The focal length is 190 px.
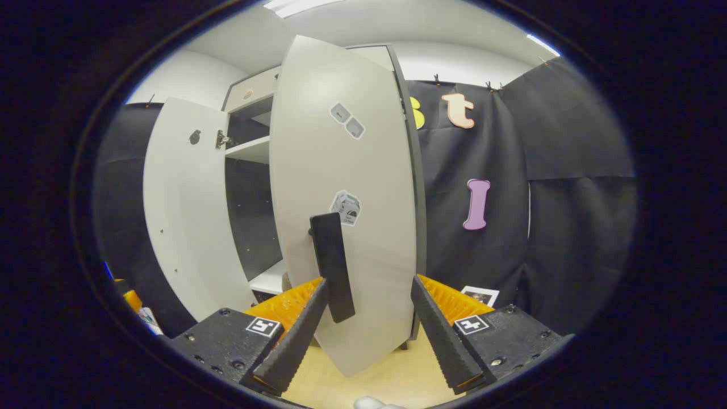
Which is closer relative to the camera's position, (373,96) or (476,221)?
(373,96)

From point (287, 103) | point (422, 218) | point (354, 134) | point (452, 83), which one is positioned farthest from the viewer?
point (452, 83)

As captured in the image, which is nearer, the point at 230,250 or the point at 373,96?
the point at 373,96

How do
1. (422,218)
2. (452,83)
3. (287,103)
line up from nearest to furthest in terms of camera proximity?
(287,103) → (422,218) → (452,83)

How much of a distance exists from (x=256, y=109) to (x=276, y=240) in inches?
21.87

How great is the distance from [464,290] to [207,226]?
95.4cm

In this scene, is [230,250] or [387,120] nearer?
[387,120]

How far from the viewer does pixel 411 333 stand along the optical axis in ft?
1.250

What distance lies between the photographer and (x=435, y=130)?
0.861m

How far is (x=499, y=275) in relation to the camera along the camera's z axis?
2.787 feet

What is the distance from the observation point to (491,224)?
0.846 metres

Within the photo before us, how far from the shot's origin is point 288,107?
0.712 feet

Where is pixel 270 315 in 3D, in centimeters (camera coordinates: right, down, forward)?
(-5.5, 7.2, 8.0)

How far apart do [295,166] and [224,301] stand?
443 millimetres

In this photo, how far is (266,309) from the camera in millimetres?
85

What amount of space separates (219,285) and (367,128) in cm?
53.5

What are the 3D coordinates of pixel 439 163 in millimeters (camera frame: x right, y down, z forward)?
(402, -276, 872)

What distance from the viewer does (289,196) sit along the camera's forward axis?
0.230m

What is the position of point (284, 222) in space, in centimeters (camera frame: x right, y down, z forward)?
(-10.6, 2.1, 22.7)

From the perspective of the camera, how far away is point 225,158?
388mm

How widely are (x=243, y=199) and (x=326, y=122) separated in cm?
41.5

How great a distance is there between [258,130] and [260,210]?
0.338m

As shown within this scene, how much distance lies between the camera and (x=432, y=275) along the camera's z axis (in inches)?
36.87
